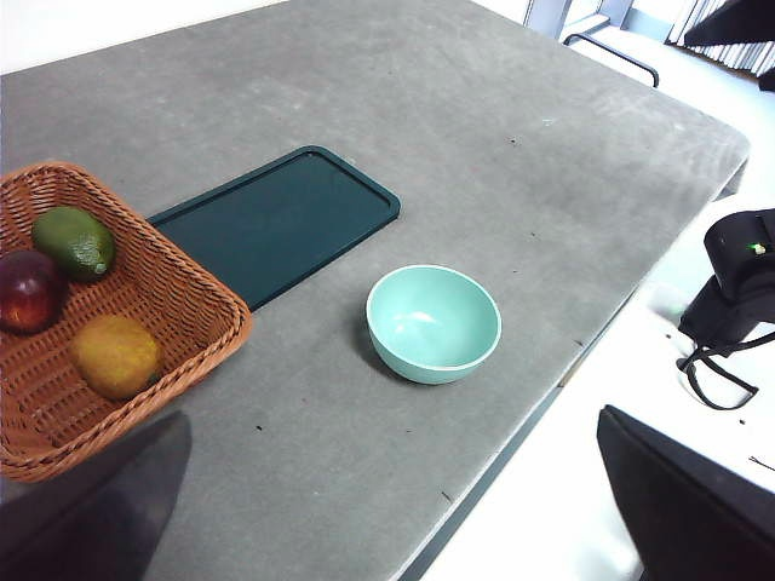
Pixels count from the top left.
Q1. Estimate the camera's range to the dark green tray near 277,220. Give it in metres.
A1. It's about 0.607m away.

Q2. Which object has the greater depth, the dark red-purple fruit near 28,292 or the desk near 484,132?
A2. The desk lies farther out.

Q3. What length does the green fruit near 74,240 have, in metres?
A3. It comes to about 0.074m.

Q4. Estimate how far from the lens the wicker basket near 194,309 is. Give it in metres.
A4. About 0.469m from the camera.

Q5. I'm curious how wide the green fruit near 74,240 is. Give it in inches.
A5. It measures about 2.0in.

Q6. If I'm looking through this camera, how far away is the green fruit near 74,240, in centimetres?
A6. Depth: 47.1cm.

